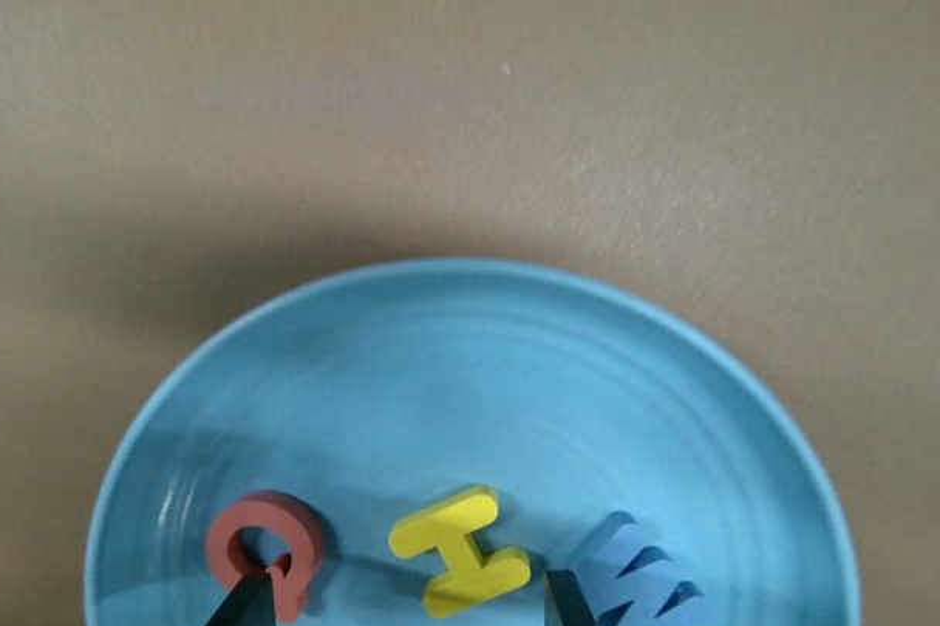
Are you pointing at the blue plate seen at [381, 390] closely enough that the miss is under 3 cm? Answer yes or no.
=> No
